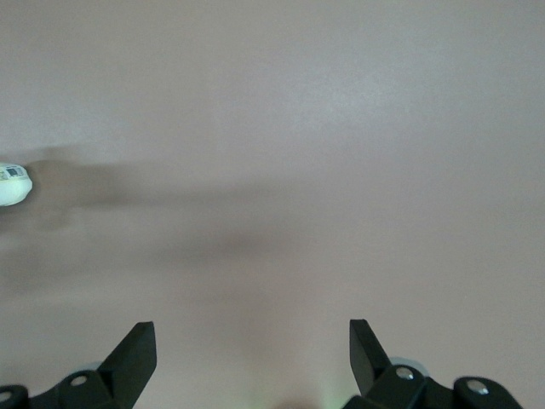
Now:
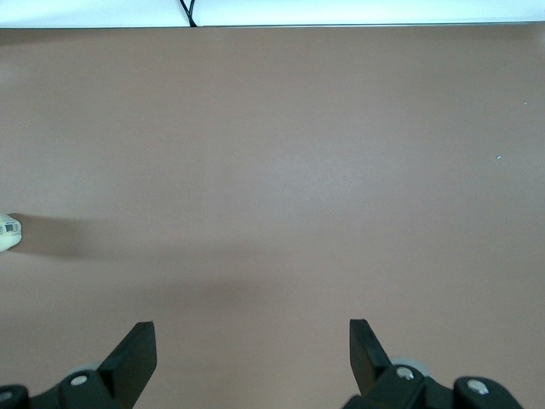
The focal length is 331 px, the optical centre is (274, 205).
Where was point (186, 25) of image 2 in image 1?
out of view
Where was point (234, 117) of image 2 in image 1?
[237, 14]
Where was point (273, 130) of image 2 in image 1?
[286, 27]
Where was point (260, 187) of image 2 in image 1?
[274, 99]
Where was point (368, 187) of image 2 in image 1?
[404, 89]
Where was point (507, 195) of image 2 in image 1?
out of view
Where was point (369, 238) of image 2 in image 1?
[404, 151]
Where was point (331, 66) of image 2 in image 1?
out of view
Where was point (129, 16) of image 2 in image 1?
out of view
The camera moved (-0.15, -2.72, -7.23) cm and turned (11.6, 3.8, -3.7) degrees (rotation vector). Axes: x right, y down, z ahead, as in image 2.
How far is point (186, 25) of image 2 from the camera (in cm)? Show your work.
Same point in image 1: out of view, so can't triangulate
Estimated depth: about 63.1 cm
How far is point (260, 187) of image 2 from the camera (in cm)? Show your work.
Same point in image 1: (274, 99)
Lens distortion: small
Corrected for the turn = (274, 99) rotated by (-11.6, -3.8, 3.7) degrees = (257, 169)
Shift in y = 169 - 187 = -18 px
Pixels from centre = 169 - 205 = -36 px
Depth = (focal length * move down - pixels from centre * move ahead) / shift = (331 * (-2.72) - (-36) * (-7.23)) / (-18) = (-900.32 - 260.28) / (-18) = -1160.6 / (-18) = 64.5 cm
